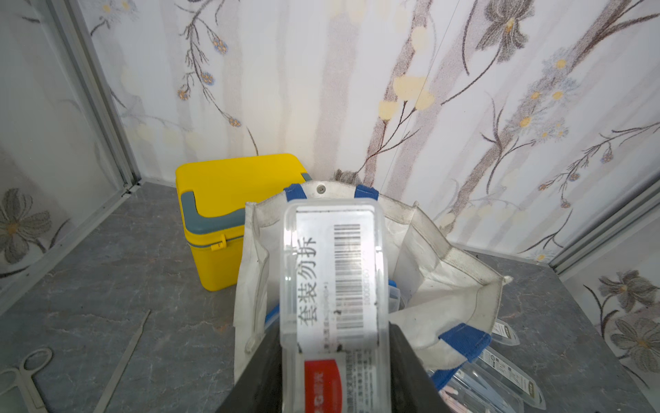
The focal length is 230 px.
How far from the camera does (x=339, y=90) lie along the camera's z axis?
43.8 centimetres

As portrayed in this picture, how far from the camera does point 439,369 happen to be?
213mm

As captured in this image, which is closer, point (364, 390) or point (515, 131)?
point (364, 390)

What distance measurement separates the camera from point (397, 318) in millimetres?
283

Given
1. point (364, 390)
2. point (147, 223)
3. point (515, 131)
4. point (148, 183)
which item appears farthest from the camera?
point (148, 183)

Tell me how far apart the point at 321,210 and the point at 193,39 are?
1.529ft

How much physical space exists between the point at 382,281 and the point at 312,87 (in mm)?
423

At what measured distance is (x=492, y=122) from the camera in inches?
18.45

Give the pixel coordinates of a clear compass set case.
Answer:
(332, 257)

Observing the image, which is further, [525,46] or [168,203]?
[168,203]

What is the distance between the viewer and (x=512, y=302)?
52.6cm

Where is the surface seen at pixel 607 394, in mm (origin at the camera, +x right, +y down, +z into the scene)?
(509, 335, 431)

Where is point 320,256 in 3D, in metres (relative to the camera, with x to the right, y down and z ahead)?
(-0.005, 0.018, 0.084)

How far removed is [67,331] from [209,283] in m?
0.173

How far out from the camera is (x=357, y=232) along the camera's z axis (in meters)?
0.088

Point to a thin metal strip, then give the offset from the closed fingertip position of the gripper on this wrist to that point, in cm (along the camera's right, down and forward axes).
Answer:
(124,361), offset (-27.5, 14.1, 20.5)

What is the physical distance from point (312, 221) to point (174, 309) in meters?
0.390

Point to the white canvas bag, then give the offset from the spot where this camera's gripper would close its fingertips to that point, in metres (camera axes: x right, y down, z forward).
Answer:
[446,279], offset (0.149, 0.045, 0.215)

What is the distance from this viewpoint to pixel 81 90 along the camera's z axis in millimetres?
406

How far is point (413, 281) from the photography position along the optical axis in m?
0.349
